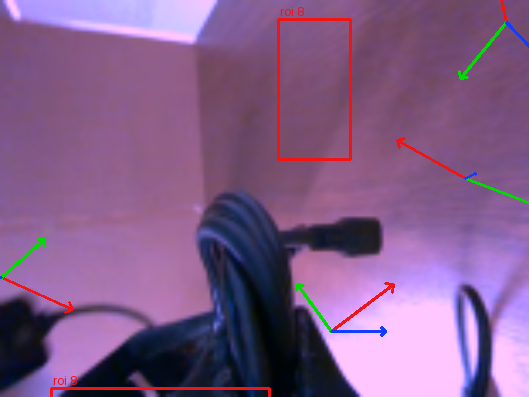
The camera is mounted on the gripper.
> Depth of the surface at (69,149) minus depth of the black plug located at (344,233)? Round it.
24 in
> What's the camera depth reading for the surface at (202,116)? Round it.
34 in
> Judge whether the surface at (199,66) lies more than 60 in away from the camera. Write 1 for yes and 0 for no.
0
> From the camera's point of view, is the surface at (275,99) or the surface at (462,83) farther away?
The surface at (275,99)
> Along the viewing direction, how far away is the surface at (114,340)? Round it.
32 in
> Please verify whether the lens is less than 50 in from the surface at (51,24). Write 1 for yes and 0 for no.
1
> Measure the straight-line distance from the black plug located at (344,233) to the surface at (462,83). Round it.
6 in
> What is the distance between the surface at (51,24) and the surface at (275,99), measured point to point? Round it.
22 in
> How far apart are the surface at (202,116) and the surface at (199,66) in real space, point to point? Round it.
5 in
